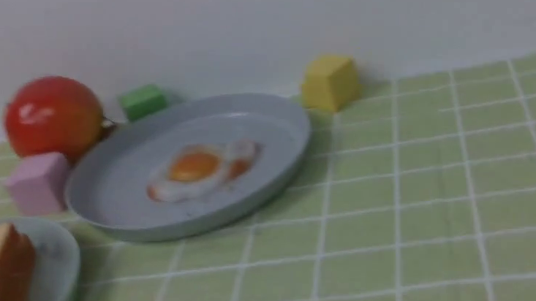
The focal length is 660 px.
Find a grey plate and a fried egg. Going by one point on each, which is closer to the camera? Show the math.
Grey plate: at (224, 119), depth ≈ 57.1 cm
Fried egg: at (205, 166), depth ≈ 50.3 cm
Depths: 50.3 < 57.1
Closer: fried egg
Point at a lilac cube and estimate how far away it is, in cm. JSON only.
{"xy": [36, 183], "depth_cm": 49.6}
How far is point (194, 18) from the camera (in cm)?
56.7
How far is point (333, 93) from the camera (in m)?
0.54
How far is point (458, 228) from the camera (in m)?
0.40
